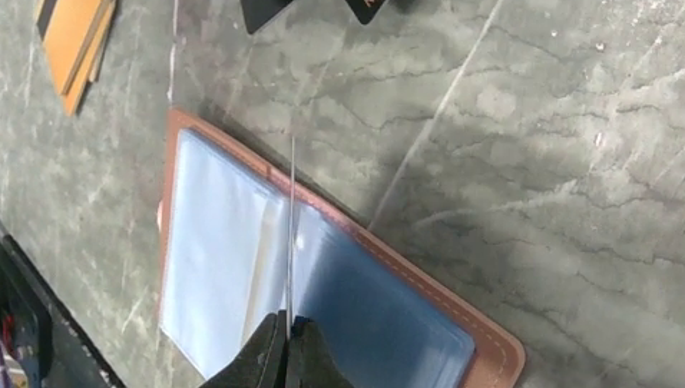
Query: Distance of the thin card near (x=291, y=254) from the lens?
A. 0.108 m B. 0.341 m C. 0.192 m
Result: C
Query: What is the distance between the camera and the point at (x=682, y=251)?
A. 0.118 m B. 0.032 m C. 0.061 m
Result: A
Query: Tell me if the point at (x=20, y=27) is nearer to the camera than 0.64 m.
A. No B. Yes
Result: B
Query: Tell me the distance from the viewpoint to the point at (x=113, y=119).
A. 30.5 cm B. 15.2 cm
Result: A
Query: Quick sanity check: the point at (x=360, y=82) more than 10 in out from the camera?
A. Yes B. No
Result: B
